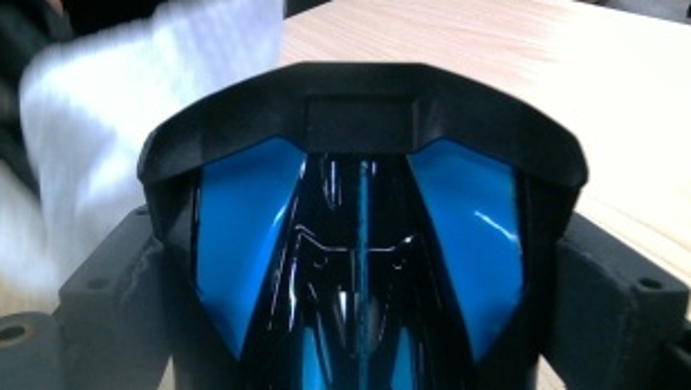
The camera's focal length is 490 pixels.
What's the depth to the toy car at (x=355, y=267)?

It's about 7.6 centimetres away.

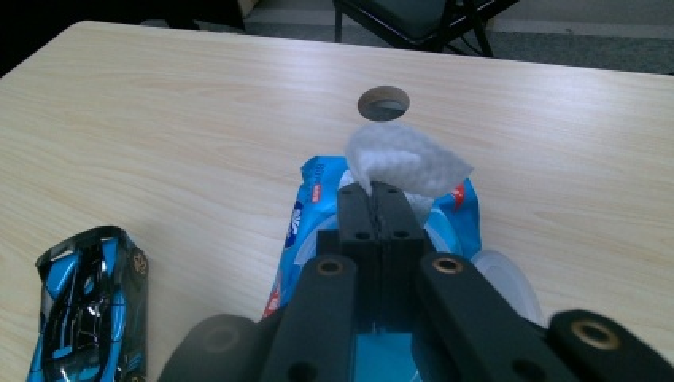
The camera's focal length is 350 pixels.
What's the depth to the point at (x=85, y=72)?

It's about 46.2 centimetres away.

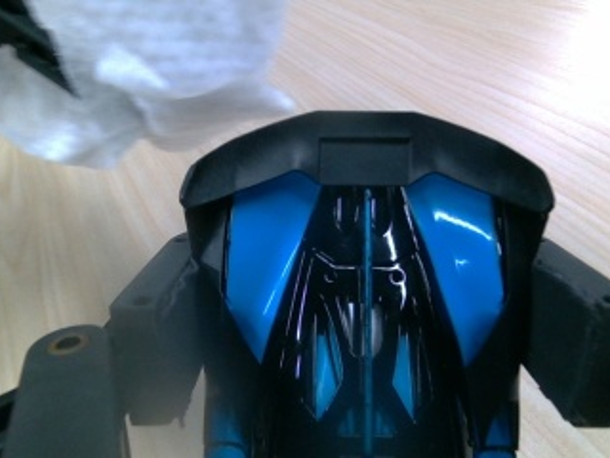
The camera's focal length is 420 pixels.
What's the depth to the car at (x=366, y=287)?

It's about 7.6 centimetres away.

